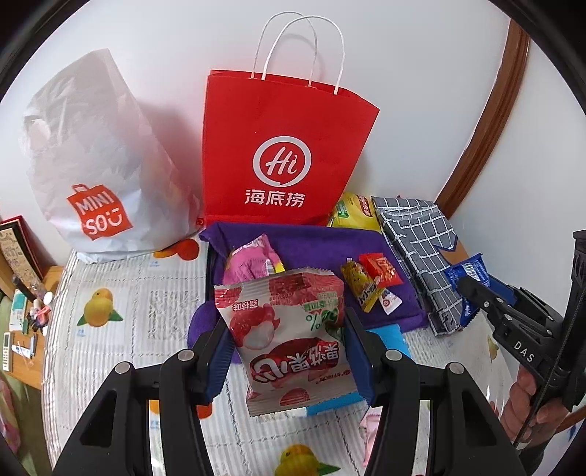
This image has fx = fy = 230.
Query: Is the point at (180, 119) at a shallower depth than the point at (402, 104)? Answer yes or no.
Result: yes
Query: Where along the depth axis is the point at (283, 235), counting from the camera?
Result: about 40 cm
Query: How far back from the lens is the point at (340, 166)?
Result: about 32 cm
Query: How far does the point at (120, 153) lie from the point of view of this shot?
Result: about 18 cm
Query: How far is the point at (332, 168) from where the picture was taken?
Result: about 33 cm
